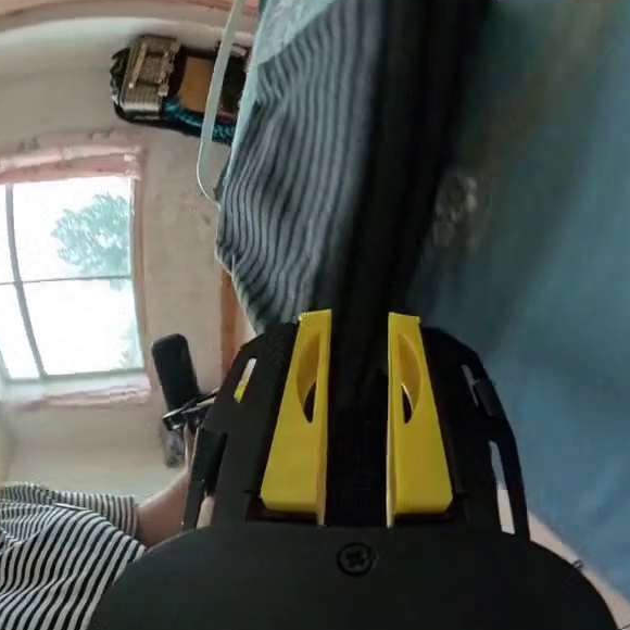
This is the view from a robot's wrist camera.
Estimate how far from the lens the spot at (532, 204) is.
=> It's 10.4 cm away.
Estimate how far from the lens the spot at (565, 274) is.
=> It's 9.4 cm away.
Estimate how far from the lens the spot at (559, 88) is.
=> It's 7.7 cm away.
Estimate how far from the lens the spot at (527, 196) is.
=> It's 10.6 cm away.
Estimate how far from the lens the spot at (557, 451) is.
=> It's 9.8 cm away.
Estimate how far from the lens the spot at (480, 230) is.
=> It's 13.2 cm away.
